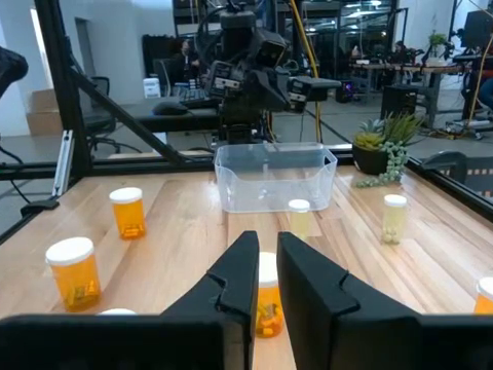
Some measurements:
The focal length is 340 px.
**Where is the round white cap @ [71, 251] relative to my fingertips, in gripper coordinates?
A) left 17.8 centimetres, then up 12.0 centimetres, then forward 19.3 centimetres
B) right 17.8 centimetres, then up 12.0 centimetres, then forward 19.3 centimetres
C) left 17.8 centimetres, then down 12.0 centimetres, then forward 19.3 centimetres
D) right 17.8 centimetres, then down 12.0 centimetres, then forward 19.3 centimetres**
C

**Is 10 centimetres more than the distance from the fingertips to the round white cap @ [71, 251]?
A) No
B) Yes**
A

